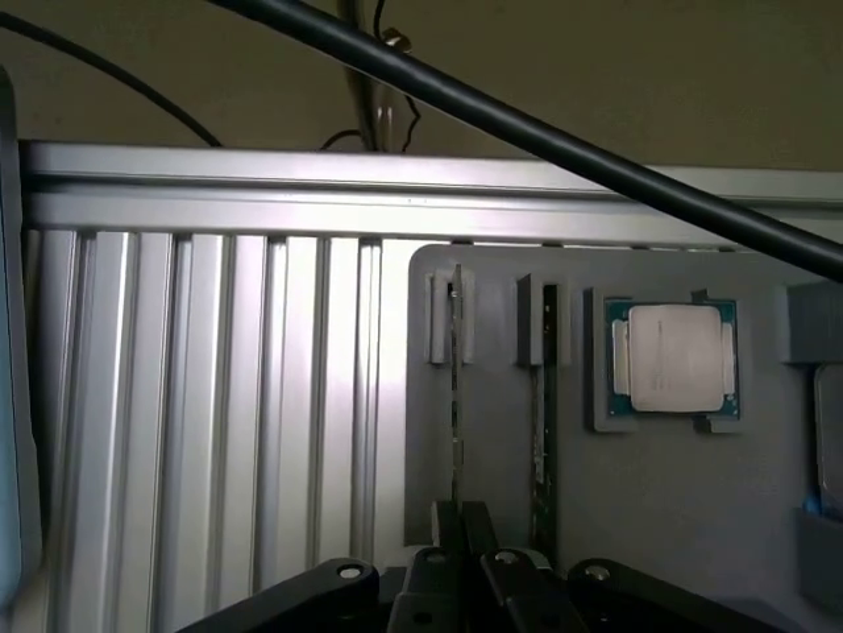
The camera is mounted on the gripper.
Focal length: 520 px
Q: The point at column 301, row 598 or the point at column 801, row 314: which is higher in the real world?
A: The point at column 301, row 598
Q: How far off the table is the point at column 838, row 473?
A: 2.5 centimetres
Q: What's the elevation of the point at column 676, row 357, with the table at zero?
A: 2.3 centimetres
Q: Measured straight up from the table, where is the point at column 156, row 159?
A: 0.0 centimetres
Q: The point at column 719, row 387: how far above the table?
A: 2.3 centimetres
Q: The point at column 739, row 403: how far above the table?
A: 2.0 centimetres
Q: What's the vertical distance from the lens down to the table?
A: 22.0 centimetres
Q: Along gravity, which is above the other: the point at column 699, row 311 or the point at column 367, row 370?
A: The point at column 699, row 311
